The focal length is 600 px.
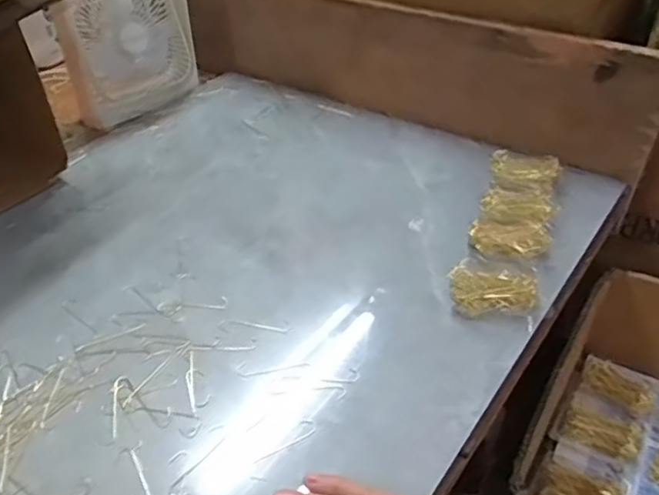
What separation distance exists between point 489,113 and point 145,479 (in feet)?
2.042

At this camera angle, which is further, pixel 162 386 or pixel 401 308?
pixel 401 308

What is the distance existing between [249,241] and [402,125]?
1.086 feet

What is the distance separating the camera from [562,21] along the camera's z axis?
698 millimetres

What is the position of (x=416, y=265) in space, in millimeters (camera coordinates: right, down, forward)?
(84, 18, 603)

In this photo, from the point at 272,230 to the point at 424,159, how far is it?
229 millimetres

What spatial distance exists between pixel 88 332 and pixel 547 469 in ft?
1.582

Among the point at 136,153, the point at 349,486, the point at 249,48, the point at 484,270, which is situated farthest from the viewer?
the point at 249,48

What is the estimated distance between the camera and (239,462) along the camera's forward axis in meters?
0.424

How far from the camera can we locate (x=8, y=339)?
52.3 centimetres

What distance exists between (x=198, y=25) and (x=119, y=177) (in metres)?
0.385

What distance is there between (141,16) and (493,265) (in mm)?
628

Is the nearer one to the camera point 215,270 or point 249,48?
point 215,270

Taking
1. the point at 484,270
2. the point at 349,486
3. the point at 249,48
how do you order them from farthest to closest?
1. the point at 249,48
2. the point at 484,270
3. the point at 349,486

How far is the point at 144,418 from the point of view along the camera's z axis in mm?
450

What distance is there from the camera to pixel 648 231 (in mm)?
784

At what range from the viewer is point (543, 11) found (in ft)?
2.295

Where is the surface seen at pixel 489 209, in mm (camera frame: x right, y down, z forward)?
(166, -40, 653)

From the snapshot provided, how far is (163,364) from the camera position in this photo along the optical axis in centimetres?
49.6

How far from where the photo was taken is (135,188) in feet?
2.365

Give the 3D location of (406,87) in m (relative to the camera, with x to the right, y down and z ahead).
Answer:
(0.107, -0.226, 0.869)

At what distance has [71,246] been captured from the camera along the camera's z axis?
2.077 ft

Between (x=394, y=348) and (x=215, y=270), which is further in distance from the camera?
(x=215, y=270)
